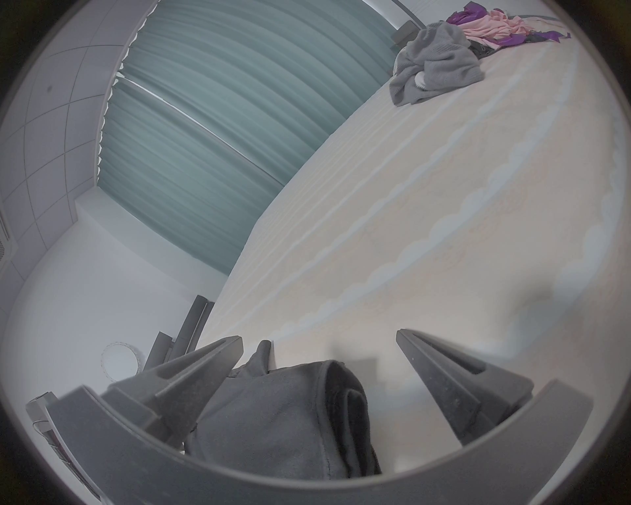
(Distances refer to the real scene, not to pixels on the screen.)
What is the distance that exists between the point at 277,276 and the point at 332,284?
14.4 cm

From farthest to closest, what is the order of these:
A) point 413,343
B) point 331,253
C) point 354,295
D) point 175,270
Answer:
point 175,270 → point 331,253 → point 354,295 → point 413,343

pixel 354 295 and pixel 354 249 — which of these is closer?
pixel 354 295

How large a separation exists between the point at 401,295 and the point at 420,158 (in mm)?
145

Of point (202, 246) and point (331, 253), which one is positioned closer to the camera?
point (331, 253)

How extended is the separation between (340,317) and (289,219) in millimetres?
352

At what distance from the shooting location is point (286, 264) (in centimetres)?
27.5

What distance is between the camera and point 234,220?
172.6 cm

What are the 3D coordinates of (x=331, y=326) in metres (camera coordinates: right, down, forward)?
(0.013, 0.058, 0.127)

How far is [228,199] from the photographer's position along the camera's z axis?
1570 mm

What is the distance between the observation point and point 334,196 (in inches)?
10.77

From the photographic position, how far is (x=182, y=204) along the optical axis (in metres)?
1.577

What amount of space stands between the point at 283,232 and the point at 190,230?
2.026 meters

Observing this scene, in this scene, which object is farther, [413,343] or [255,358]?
[255,358]

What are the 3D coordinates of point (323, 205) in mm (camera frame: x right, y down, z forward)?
(15, -82, 290)

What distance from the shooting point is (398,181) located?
0.516ft

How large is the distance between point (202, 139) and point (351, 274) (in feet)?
5.902

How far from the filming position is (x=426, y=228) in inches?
4.14

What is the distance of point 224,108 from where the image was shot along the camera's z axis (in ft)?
3.373

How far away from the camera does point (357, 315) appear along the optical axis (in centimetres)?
11.5

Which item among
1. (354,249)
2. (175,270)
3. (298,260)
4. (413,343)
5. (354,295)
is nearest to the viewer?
(413,343)

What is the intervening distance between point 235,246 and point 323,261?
201.7 centimetres

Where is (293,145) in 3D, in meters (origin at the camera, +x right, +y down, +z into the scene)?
(-0.178, -0.891, 1.268)
